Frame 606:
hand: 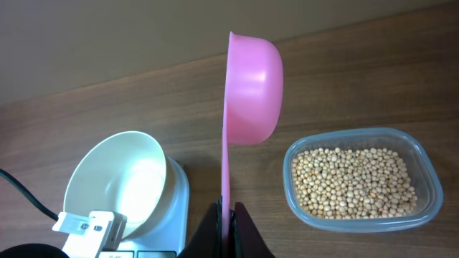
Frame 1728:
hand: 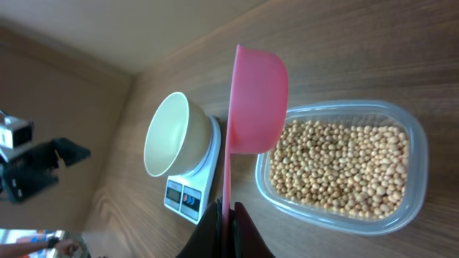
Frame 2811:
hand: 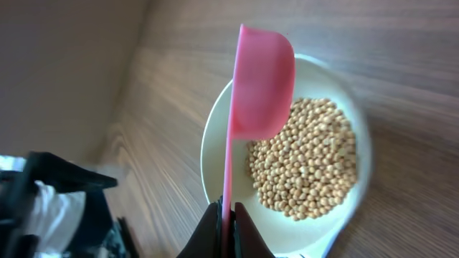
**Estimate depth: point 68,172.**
9.5 inches or so.

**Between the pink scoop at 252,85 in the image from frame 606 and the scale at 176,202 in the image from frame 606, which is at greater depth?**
The scale is farther.

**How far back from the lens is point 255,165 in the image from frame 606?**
Approximately 15.4 inches.

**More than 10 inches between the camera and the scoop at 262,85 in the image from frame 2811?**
no

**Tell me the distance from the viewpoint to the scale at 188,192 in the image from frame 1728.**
Somewhere near 18.5 inches.

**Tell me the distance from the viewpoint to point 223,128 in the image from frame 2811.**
Point 223,128 in the image from frame 2811 sits about 10.6 inches away.

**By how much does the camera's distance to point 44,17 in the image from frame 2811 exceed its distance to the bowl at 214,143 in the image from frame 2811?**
About 16.4 inches further away.

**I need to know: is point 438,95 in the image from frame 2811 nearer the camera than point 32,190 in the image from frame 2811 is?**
yes

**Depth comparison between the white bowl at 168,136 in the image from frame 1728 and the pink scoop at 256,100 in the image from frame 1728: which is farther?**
The white bowl is farther.

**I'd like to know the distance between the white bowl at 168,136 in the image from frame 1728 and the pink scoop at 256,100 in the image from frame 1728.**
I'd say 16.6 inches.

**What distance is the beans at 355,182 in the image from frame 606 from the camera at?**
That's 11.3 inches.

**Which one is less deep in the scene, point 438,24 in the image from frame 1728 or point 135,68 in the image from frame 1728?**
Point 438,24 in the image from frame 1728 sits closer.

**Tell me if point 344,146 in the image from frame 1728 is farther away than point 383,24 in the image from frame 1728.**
no

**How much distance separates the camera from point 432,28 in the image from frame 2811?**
8.3 inches or so.

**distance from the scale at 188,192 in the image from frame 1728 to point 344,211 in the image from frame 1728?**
12.4 inches or so.

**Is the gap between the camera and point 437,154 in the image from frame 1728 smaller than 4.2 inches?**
no

